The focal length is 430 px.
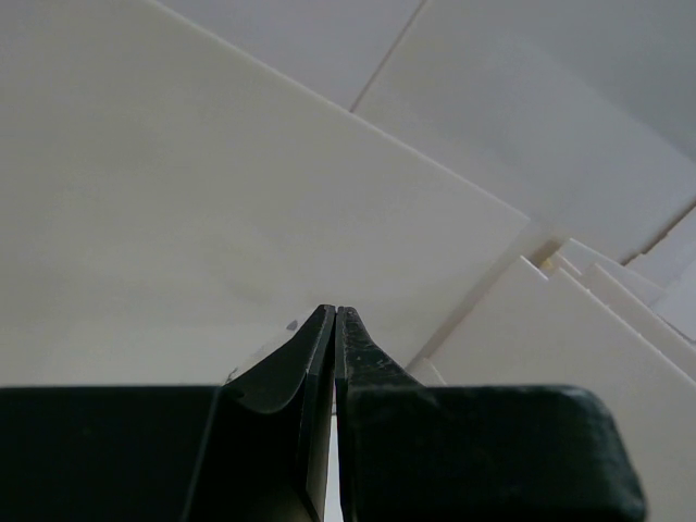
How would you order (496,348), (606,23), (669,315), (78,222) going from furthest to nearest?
(669,315), (496,348), (606,23), (78,222)

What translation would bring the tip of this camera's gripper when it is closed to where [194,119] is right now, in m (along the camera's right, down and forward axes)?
(-0.139, -0.152, 0.240)

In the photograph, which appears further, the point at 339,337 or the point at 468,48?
the point at 468,48

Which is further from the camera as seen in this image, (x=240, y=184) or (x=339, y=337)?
(x=240, y=184)

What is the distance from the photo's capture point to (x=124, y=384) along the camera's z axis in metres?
0.589

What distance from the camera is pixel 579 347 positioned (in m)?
0.786

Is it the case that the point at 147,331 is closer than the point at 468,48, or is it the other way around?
the point at 468,48

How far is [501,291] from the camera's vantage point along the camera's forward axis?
0.910 m

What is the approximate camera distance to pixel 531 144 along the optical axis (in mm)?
687

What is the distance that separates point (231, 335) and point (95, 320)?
0.188 meters

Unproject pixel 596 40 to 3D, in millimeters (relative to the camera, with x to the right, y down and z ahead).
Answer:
(351, -323, 601)

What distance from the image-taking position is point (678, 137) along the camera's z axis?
3.099 feet

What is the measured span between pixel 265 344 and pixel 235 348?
0.051 m

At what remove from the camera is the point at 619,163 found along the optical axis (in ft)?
2.919

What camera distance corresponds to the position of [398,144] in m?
0.537

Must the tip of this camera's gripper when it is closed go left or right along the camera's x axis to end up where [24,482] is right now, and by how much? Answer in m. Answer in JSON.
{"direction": "left", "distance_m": 0.018}

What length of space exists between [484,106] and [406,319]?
0.443 m

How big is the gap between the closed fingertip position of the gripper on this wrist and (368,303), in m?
0.611

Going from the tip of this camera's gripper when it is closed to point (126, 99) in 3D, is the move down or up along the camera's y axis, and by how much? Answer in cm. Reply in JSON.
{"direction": "up", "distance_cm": 15.6}

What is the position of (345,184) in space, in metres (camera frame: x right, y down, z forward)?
(-0.007, -0.104, 0.536)

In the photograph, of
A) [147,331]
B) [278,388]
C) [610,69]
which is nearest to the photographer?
[278,388]

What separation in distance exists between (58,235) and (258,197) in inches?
7.81

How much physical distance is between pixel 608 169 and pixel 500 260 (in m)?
0.290

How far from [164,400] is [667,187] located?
1392 mm

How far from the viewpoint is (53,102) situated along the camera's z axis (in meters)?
0.328

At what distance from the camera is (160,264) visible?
0.481 metres

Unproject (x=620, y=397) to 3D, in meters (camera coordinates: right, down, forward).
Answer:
(0.465, 0.225, 0.727)
